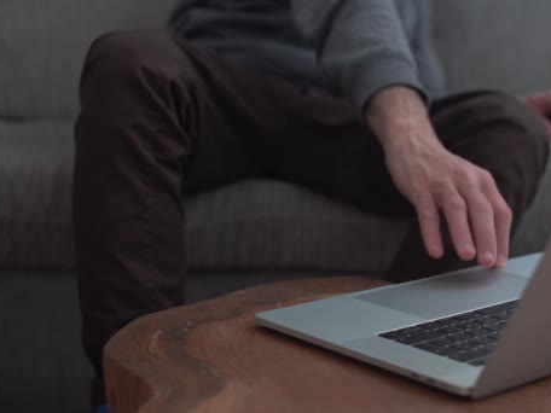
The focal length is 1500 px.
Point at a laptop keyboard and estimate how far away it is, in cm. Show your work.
Position in the image: (458, 333)
Edge pixels: (380, 336), (504, 326)
Apparent size = sqrt((504 - 380)^2 + (336 - 326)^2) = 124 px
True size: about 9.5 cm
Depth = focal length * true size / apparent size = 1500 * 9.5 / 124 = 114.9 cm
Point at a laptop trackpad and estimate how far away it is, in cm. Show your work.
Position in the image: (450, 292)
Edge pixels: (353, 296), (527, 283)
Apparent size = sqrt((527 - 353)^2 + (296 - 283)^2) = 174 px
True size: about 14.7 cm
Depth = focal length * true size / apparent size = 1500 * 14.7 / 174 = 126.7 cm
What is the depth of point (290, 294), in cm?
132.5
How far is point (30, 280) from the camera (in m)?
1.88
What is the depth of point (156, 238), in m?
1.49
